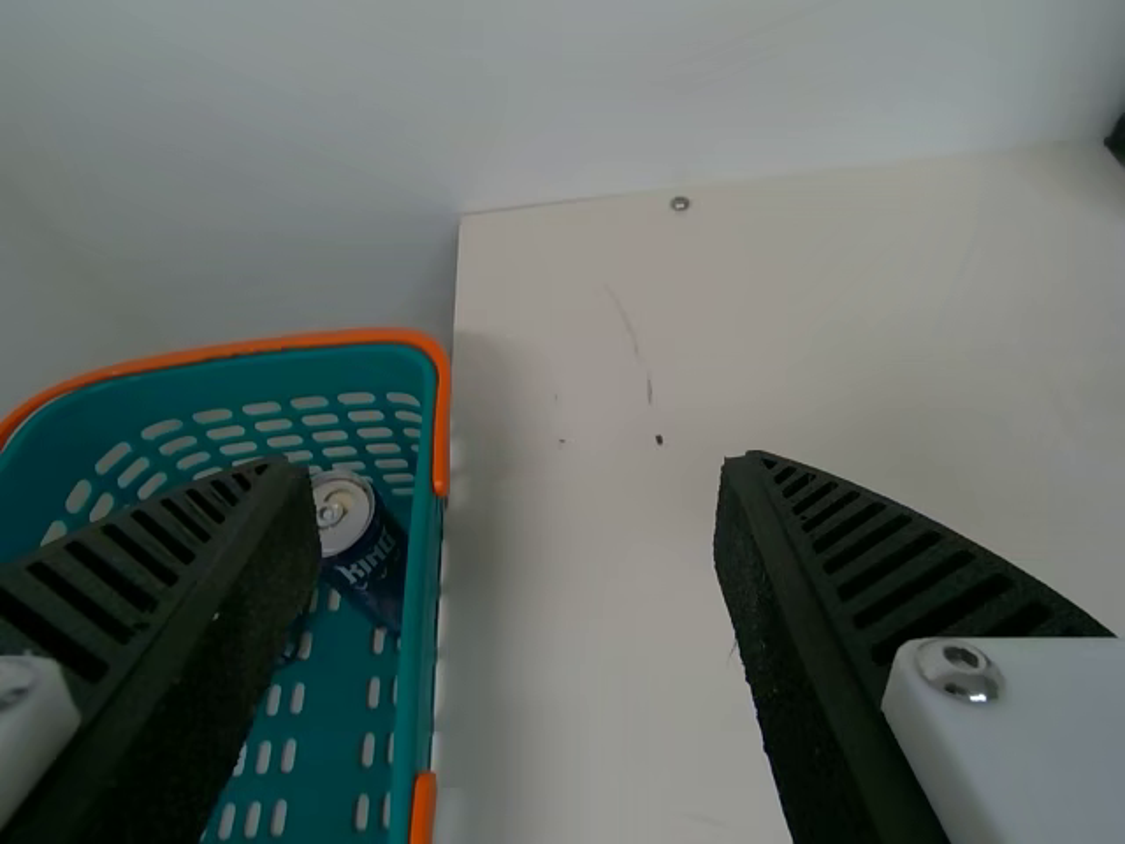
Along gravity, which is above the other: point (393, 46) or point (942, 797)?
point (942, 797)
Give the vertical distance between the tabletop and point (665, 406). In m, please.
0.000
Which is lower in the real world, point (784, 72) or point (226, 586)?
point (784, 72)
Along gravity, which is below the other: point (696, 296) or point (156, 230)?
point (696, 296)
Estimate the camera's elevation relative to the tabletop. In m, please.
0.355
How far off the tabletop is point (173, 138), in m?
0.093
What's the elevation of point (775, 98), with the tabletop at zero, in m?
0.064
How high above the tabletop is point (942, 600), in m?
0.271
